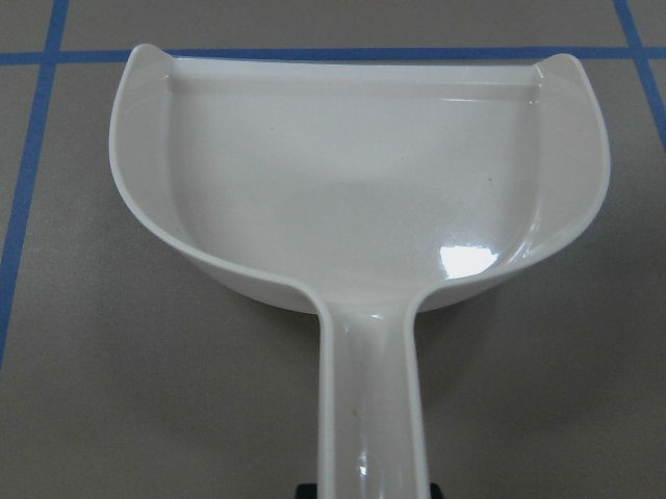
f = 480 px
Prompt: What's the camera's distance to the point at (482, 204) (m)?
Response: 0.249 m

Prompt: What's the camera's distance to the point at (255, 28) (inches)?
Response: 12.7 in

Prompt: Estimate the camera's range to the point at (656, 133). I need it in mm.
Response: 308 mm

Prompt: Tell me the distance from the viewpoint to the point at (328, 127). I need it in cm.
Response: 26.3 cm

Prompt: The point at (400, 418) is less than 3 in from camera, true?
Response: no

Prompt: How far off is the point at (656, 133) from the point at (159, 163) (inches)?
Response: 11.9 in

